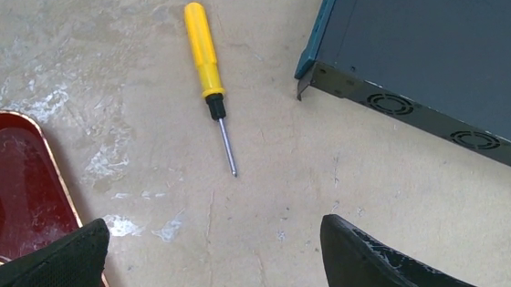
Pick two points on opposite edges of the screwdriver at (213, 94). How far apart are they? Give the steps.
True span: about 14.3 cm
Edge pixels: (192, 2), (232, 173)
Apparent span = sqrt((232 - 192)^2 + (173 - 2)^2) = 176 px
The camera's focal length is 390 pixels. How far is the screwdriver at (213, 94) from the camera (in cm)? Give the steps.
Distance from the camera = focal length * true span / apparent span = 390 * 14.3 / 176 = 31.7 cm
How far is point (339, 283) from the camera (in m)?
0.123
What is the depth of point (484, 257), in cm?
33.6
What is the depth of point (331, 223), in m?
0.137
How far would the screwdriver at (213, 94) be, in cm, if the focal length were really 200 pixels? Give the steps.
Distance from the camera = focal length * true span / apparent span = 200 * 14.3 / 176 = 16.2 cm
